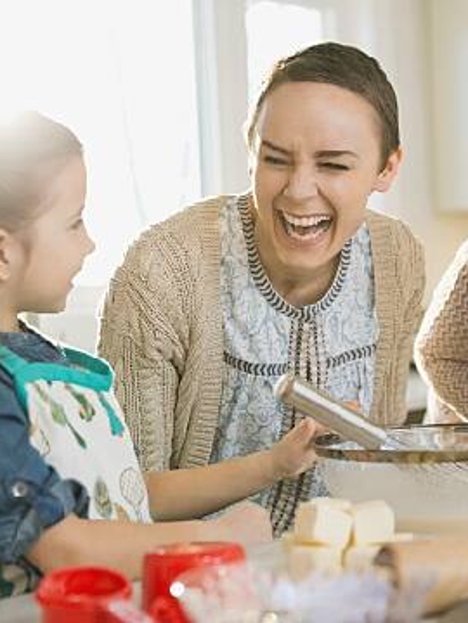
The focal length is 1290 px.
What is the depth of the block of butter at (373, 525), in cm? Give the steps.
Opposite edges: (352, 522), (396, 522)
Actual size ≈ 3.2 cm
Size in the image = 396 - 352 = 44 px
Depth = focal length · actual size / size in the image = 1290 · 3.2 / 44 = 93.8 cm
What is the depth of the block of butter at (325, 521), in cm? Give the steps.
Opposite edges: (293, 523), (353, 523)
Actual size ≈ 4.3 cm
Size in the image = 353 - 293 = 60 px
Depth = focal length · actual size / size in the image = 1290 · 4.3 / 60 = 92.5 cm
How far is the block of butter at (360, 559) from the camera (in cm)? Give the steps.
Opposite edges: (343, 568), (382, 546)
Actual size ≈ 3.1 cm
Size in the image = √((382 - 343)² + (568 - 546)²) = 45 px
Depth = focal length · actual size / size in the image = 1290 · 3.1 / 45 = 88.9 cm
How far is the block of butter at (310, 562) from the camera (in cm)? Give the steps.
Opposite edges: (286, 561), (341, 561)
Actual size ≈ 3.8 cm
Size in the image = 341 - 286 = 55 px
Depth = focal length · actual size / size in the image = 1290 · 3.8 / 55 = 89.1 cm
